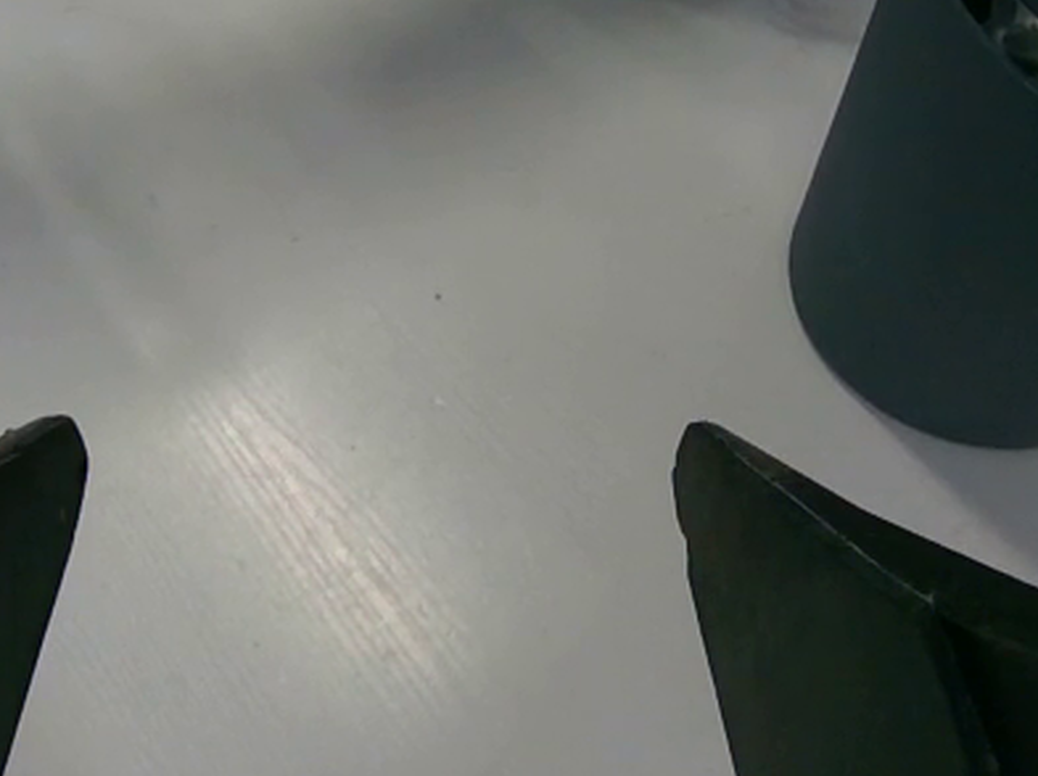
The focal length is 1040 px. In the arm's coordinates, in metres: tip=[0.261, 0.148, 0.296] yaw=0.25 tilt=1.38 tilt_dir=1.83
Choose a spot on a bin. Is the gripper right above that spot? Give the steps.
Bin: at (975, 241)
Going straight down, the gripper lands at: (439, 717)
Error right in the picture ≈ 0.172 m
Error up in the picture ≈ 0.120 m
Picture right, in the arm's axes = (cos(yaw), sin(yaw)) = (cos(0.25), sin(0.25)) = (0.969, 0.247)
Picture up, in the arm's axes = (-sin(yaw), cos(yaw)) = (-0.247, 0.969)
Move = error right · picture right + error up · picture up = 0.172 · (0.969, 0.247) + 0.120 · (-0.247, 0.969) = (0.137, 0.159) m
Target = tip + move = (0.261, 0.148) + (0.137, 0.159) = (0.398, 0.307) m
Length of the move = √(0.137² + 0.159²) = 0.210 m
Lined up (within 0.02 m)? 0.210 ≥ 0.02, so no
